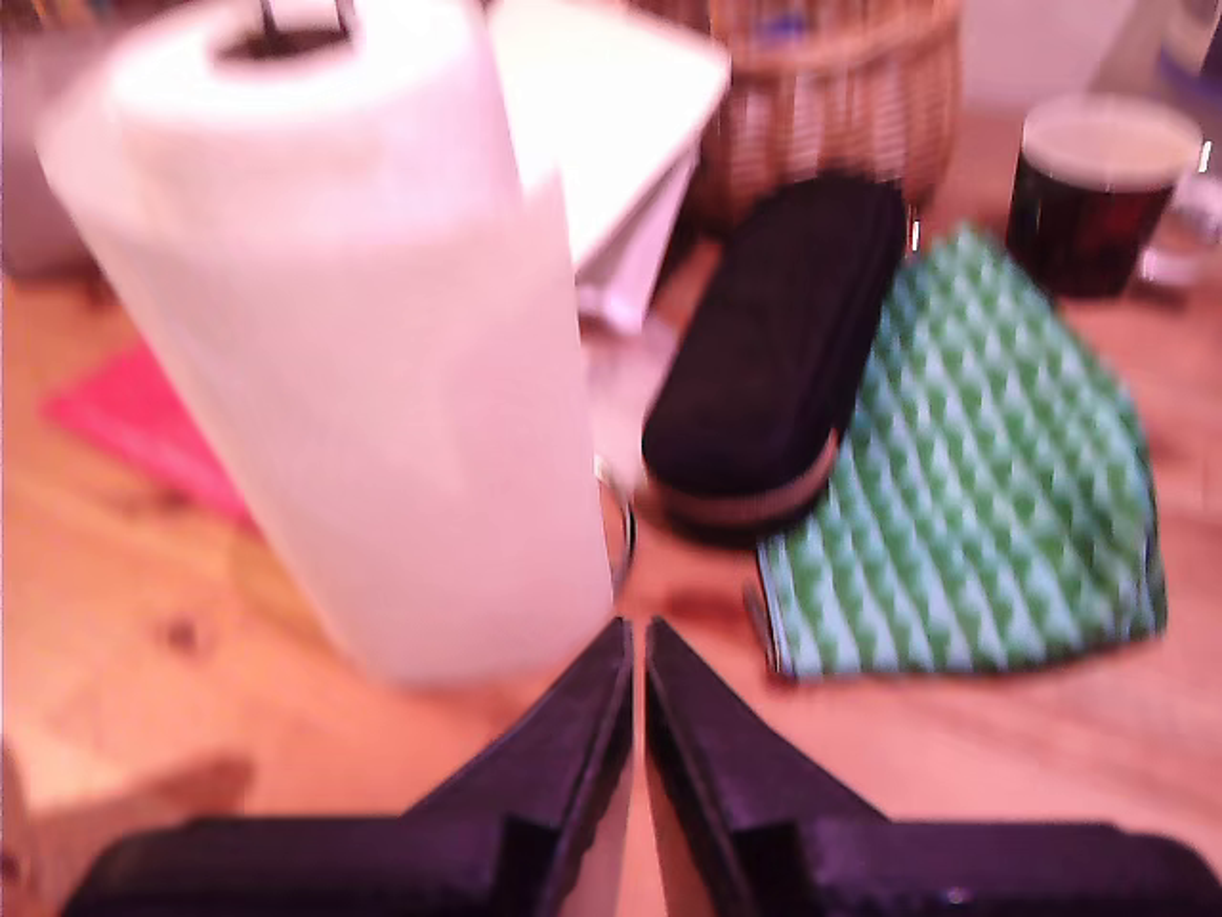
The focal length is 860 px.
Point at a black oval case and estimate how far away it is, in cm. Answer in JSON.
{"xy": [774, 363], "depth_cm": 36.0}
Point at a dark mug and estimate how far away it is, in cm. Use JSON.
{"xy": [1106, 191], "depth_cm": 41.4}
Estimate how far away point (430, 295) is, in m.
0.195
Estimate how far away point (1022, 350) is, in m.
0.372
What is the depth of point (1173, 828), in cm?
27.8
